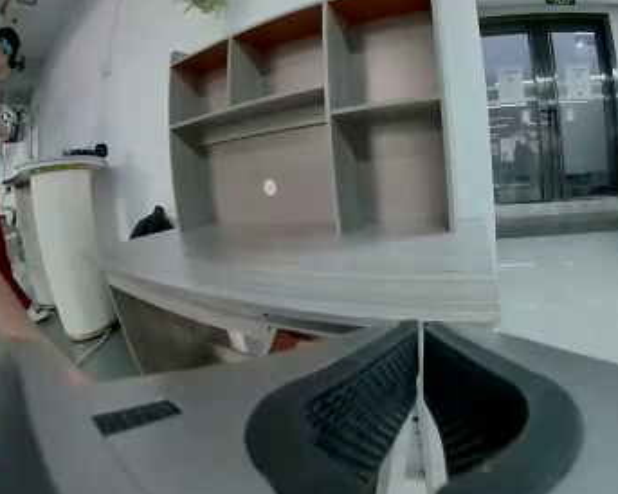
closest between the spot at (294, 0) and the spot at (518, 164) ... The spot at (294, 0)
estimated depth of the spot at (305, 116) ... 82.7 centimeters
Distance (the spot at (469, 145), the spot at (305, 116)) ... 52.5 centimeters
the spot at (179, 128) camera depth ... 103.7 centimeters
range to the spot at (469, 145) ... 61.1 centimeters
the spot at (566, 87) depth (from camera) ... 217.8 centimeters
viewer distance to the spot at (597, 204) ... 247.9 centimeters
